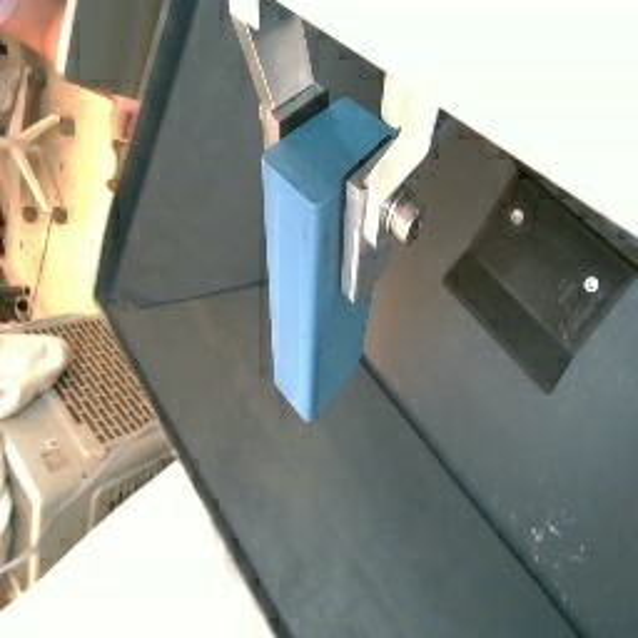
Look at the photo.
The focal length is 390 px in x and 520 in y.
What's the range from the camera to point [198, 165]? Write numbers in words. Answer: Four hundred thirty millimetres.
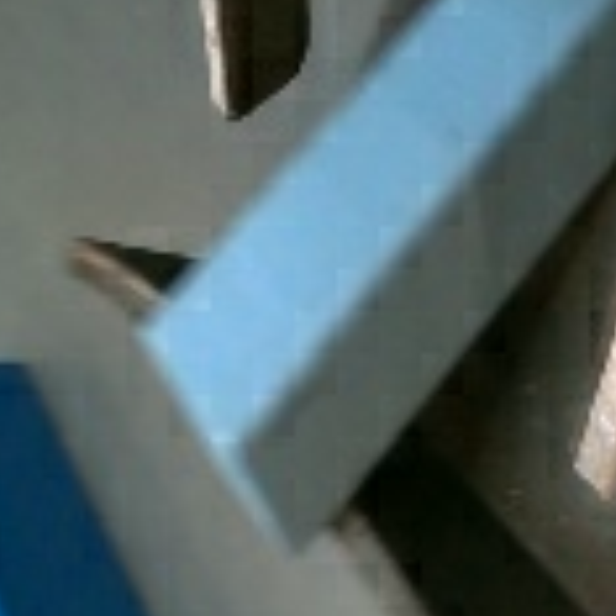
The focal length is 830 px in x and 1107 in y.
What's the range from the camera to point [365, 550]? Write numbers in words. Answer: One hundred fifty-five millimetres.
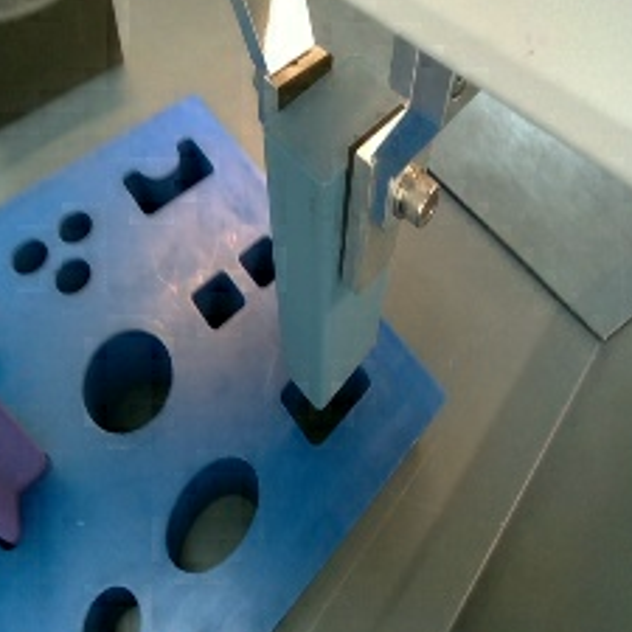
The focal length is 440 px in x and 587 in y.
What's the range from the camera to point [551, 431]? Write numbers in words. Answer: Two hundred ninety-four millimetres.
